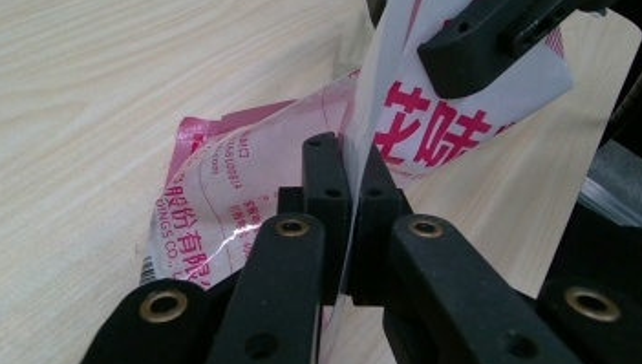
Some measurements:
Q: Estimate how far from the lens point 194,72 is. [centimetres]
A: The depth is 23.6 cm.
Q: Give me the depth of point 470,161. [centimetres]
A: Depth: 25.0 cm.
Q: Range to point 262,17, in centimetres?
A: Roughly 28.3 cm.
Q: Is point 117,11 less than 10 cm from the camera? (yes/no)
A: no
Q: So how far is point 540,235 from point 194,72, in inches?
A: It's about 8.8 in.
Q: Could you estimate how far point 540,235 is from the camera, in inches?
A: Roughly 9.1 in from the viewpoint.
